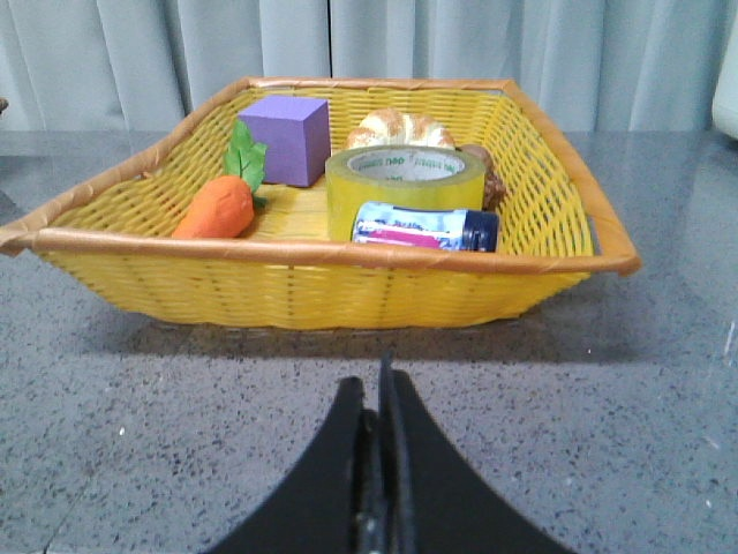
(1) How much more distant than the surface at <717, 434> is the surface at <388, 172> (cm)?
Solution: Approximately 20.2 centimetres
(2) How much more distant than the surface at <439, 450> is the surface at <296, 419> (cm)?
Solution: Approximately 16.0 centimetres
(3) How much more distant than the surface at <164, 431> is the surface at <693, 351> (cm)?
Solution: Approximately 4.5 centimetres
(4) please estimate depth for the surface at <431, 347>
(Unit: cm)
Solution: Approximately 29.0 centimetres
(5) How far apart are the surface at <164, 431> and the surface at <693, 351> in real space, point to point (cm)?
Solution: Approximately 25.2 centimetres
